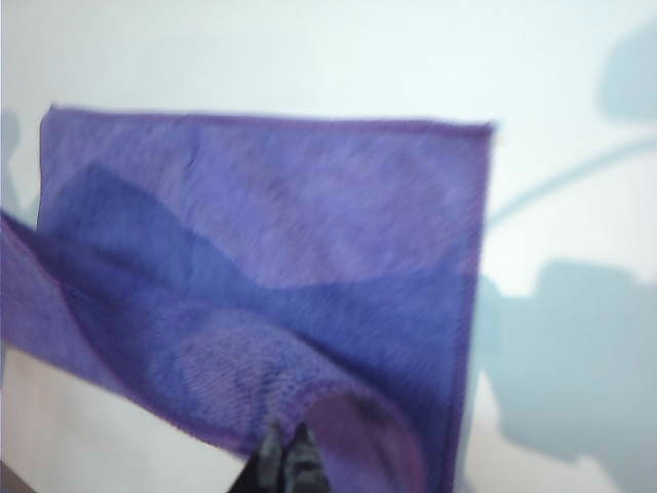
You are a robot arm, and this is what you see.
[request] Give the depth of the spot at (339, 342) relative to the camera. No need to be exact.
[reply] 168 millimeters.
[request] Tell me how far into the scene the spot at (505, 93) sits, measured from the camera. No need to be exact.
[reply] 157 millimeters.
[request] How much farther away does the spot at (190, 186) sit than the spot at (590, 303)? No need to be exact.
[reply] 60 millimeters.
[request] What distance separates the spot at (217, 115) from the camera? No need to be exact.
[reply] 230 millimeters.
